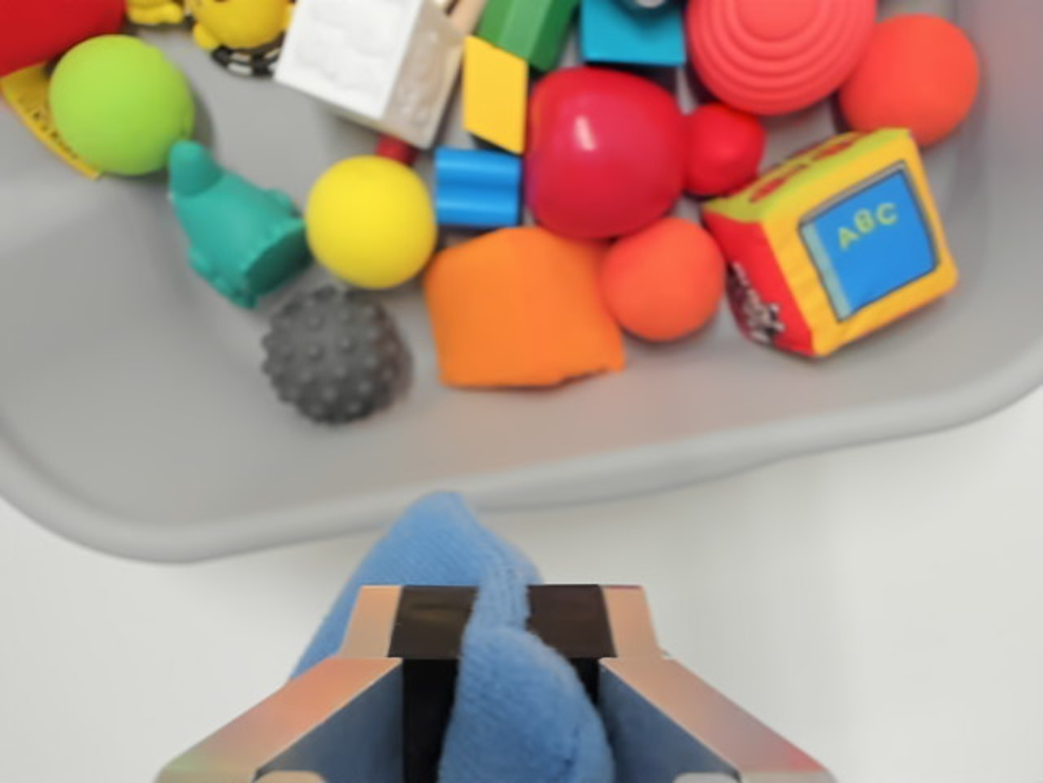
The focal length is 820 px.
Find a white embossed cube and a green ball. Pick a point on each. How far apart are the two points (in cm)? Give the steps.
White embossed cube: at (375, 57), depth: about 35.2 cm
Green ball: at (121, 98), depth: about 36.5 cm
Difference across the image: about 11.5 cm
Depth difference = 36.5 - 35.2 = 1.3 cm
Total distance = sqrt(difference across the image^2 + depth difference^2) = sqrt(11.5^2 + 1.3^2) = 11.6 cm
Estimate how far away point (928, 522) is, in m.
0.497
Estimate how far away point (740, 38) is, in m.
0.348
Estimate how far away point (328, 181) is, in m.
0.385
